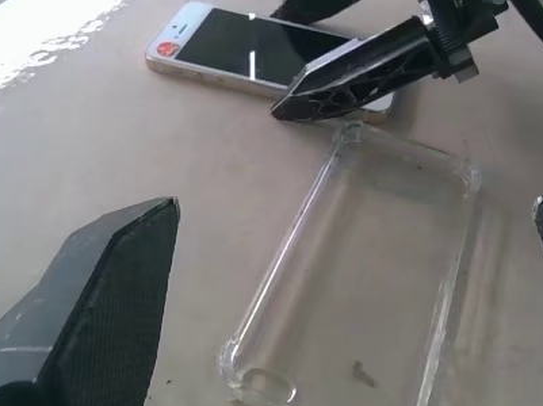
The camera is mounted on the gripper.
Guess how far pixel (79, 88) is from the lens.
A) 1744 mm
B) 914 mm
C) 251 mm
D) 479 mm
C) 251 mm

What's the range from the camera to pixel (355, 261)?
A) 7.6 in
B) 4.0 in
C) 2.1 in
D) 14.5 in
A) 7.6 in

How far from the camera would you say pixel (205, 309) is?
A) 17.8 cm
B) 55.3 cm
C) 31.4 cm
A) 17.8 cm

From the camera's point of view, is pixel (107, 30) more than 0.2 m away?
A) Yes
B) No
A) Yes

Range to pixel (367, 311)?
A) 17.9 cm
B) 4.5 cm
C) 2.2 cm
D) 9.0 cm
A) 17.9 cm

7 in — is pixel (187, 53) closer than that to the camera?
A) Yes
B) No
B) No

